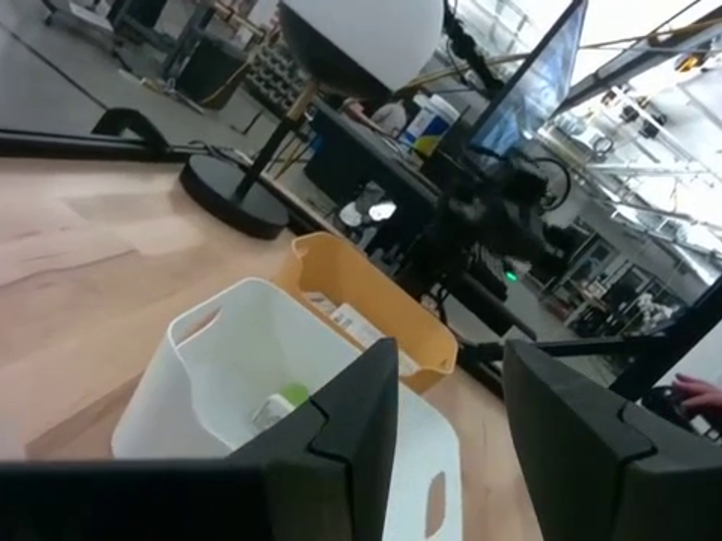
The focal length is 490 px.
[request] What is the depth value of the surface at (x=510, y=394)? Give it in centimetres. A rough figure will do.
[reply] 9 cm
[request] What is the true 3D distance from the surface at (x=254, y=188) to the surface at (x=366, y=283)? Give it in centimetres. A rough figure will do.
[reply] 25 cm
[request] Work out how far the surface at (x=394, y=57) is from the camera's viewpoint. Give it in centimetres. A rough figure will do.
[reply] 58 cm
